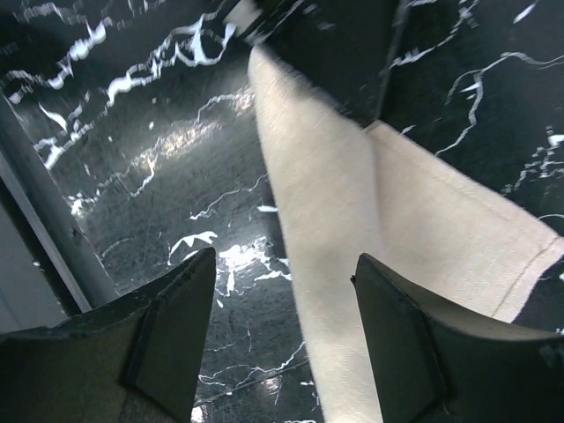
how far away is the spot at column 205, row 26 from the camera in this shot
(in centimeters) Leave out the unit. 20.0
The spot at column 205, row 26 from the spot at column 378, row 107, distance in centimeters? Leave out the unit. 11.4
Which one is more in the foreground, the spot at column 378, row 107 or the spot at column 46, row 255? spot at column 378, row 107
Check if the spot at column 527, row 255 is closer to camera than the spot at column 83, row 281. Yep
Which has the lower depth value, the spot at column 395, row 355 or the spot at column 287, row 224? spot at column 395, row 355
